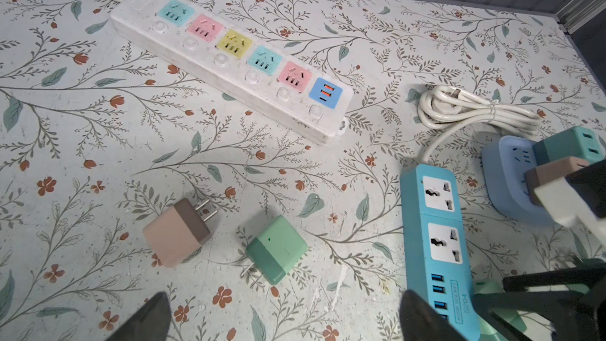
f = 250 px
Depth-wise, along the approach, the floral cloth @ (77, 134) lies in front of the fingers by 19.2 centimeters.
Looking down the gripper's axis, the fingertips are behind the green plug @ (280, 247) by 11.1 centimeters.
To line the gripper up with the blue power strip @ (438, 275), it needs to move 15.0 centimeters right.
In the photo, the floral cloth is found to the left of the gripper.
Along the tool axis, the blue power strip @ (438, 275) sits beyond the tool tip by 10.6 centimeters.
